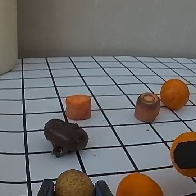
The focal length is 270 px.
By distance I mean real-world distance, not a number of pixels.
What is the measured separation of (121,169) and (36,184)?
0.075 meters

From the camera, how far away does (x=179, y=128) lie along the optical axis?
1.006 ft

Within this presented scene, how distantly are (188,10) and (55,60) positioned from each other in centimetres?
33.9

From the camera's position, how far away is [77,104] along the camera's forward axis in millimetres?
294

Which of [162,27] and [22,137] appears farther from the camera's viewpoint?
[162,27]

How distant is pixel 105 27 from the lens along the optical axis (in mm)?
563

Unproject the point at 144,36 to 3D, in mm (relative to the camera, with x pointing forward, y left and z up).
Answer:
(594, -105, 138)

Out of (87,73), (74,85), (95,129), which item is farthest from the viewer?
(87,73)

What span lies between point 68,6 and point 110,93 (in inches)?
9.55

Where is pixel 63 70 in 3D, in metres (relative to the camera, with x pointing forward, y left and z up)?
(0.465, 0.059, 0.049)

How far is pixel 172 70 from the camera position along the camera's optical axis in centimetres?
51.3

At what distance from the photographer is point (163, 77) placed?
18.65 inches

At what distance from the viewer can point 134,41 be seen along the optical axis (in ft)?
1.941

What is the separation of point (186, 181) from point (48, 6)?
430 mm

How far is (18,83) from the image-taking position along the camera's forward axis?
0.390m

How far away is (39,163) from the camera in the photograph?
22.7 centimetres

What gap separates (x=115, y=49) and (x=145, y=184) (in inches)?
17.54

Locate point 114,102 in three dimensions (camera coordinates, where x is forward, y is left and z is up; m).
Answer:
(0.357, -0.021, -0.006)

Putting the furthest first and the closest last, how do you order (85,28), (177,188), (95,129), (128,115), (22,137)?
(85,28)
(128,115)
(95,129)
(22,137)
(177,188)

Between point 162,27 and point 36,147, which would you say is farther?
point 162,27

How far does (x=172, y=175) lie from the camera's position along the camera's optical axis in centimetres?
22.6

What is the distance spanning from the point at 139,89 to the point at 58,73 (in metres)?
0.138

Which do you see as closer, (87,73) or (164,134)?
(164,134)
